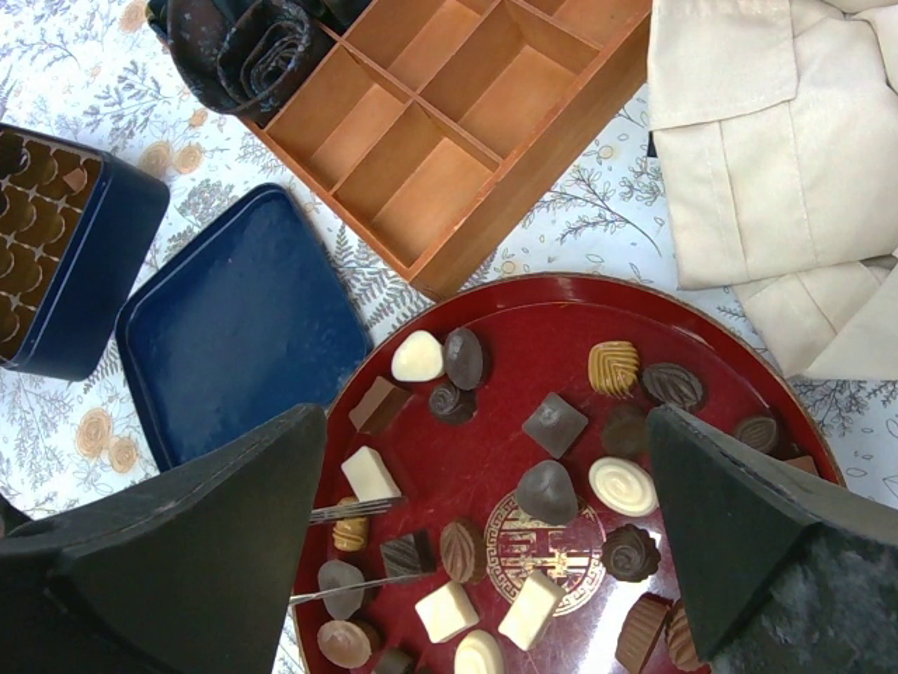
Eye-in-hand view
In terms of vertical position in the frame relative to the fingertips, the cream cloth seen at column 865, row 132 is further up.
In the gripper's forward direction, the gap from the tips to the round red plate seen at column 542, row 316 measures 0.162 m.
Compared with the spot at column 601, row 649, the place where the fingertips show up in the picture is higher.
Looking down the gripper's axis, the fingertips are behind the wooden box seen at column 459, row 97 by 0.304 m.
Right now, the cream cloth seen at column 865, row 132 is 0.249 m from the gripper tips.
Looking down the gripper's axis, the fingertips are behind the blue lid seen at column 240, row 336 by 0.208 m.
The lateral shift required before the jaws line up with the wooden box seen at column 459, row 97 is 0.019 m left.
